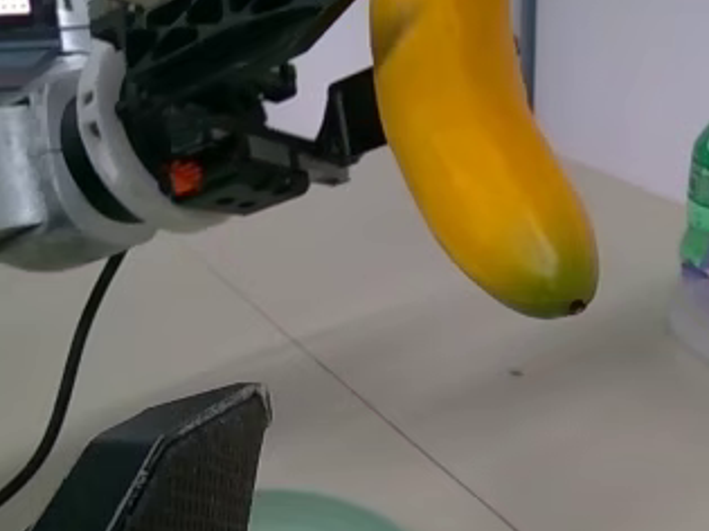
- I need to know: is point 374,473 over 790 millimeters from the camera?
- Nope.
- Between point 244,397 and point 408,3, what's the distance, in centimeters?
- ~19.0 centimeters.
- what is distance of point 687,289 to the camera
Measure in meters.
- ~0.552 meters.
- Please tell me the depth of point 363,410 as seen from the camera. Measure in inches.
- ~21.0 inches.
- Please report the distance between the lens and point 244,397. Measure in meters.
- ~0.094 meters.
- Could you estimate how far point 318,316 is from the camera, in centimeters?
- ~64.6 centimeters.
